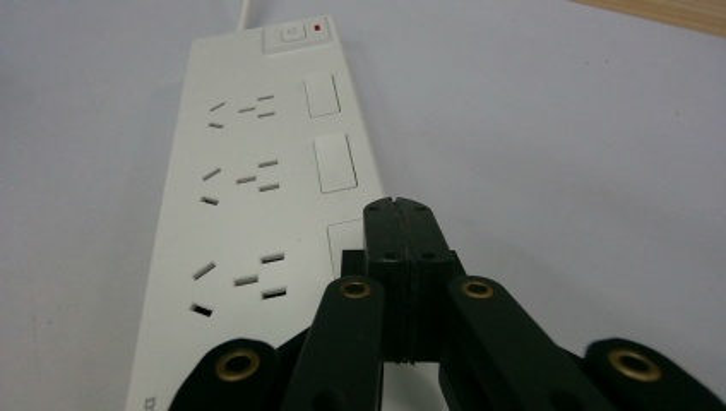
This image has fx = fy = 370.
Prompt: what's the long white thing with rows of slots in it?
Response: It's a power strip with several outlets and switches.

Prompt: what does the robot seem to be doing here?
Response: maybe pressing a switch on the power strip

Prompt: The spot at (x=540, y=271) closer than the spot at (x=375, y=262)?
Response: No

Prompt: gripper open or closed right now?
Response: closed, fingertips together

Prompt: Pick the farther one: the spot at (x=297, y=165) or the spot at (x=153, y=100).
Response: spot at (x=153, y=100)

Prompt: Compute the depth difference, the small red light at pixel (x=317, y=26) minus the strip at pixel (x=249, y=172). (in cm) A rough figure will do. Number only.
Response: 6

